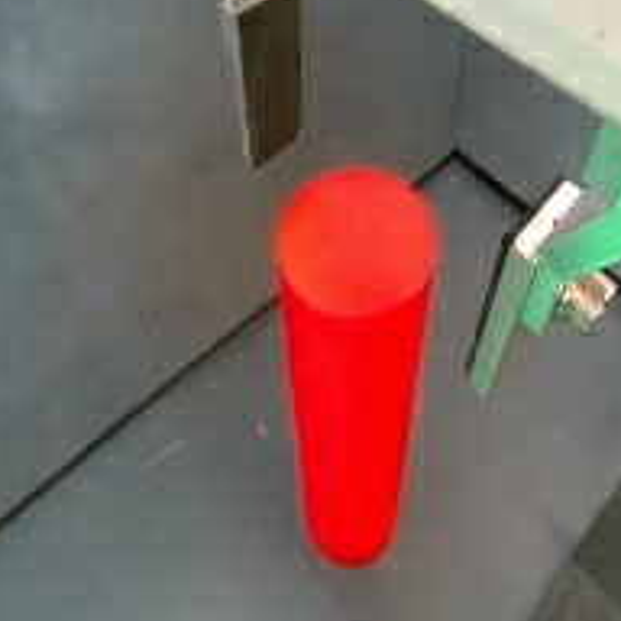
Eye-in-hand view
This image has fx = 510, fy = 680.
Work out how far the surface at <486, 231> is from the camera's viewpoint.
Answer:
That's 36.9 cm.
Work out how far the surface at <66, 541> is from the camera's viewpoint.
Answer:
That's 26.9 cm.
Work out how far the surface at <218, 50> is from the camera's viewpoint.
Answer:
That's 32.0 cm.
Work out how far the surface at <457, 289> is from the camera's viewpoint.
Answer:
That's 34.2 cm.
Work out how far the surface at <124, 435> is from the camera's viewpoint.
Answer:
That's 30.0 cm.
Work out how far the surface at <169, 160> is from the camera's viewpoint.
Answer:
That's 30.8 cm.
